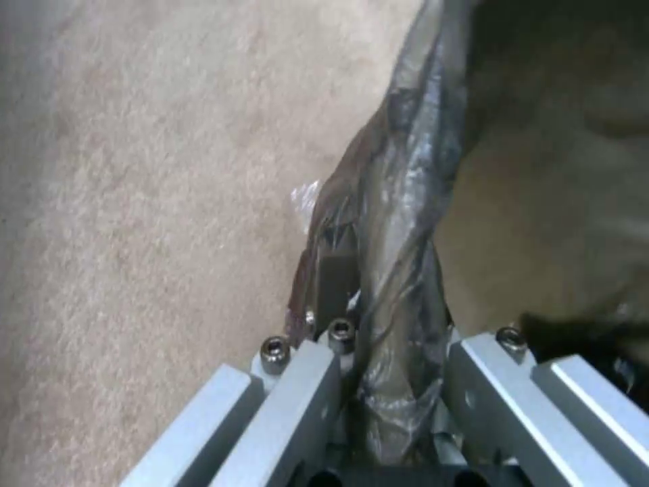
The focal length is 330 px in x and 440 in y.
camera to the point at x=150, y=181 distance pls 364 mm.
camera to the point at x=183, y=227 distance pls 353 mm.
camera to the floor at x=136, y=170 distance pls 367 mm.
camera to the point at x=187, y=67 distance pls 413 mm.
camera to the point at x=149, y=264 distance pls 338 mm.
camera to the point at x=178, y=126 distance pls 387 mm.
